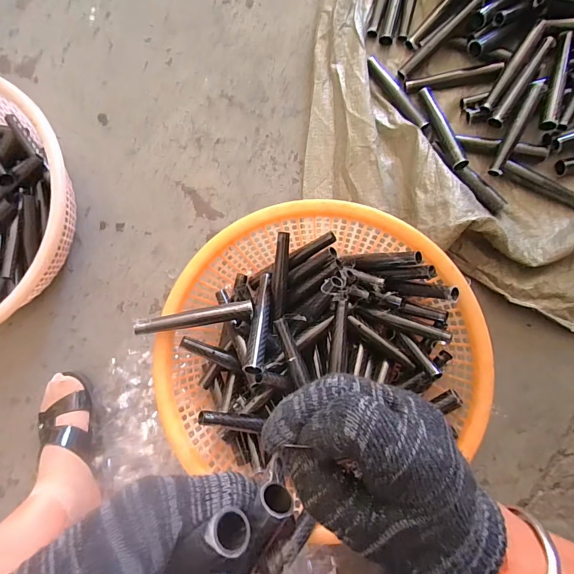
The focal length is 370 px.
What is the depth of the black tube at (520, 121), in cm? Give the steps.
Endpoints: (542, 79), (492, 175)
Actual size ~ 16.3 cm
Size in pixels = sqrt((542 - 492)**2 + (175 - 79)**2) = 108 px
Distance = focal length * actual size / size in pixels = 370 * 16.3 / 108 = 55.8 cm
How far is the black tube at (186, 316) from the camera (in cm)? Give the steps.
Endpoints: (133, 327), (253, 308)
Actual size ~ 15.5 cm
Size in pixels = sqrt((253 - 133)**2 + (327 - 308)**2) = 121 px
Distance = focal length * actual size / size in pixels = 370 * 15.5 / 121 = 47.4 cm
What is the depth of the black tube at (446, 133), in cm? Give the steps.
Endpoints: (422, 88), (462, 169)
Actual size ~ 13.9 cm
Size in pixels = sqrt((462 - 422)**2 + (169 - 88)**2) = 90 px
Distance = focal length * actual size / size in pixels = 370 * 13.9 / 90 = 57.1 cm
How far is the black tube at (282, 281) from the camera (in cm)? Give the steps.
Endpoints: (283, 231), (277, 319)
Actual size ~ 12.5 cm
Size in pixels = sqrt((283 - 277)**2 + (319 - 231)**2) = 88 px
Distance = focal length * actual size / size in pixels = 370 * 12.5 / 88 = 52.6 cm
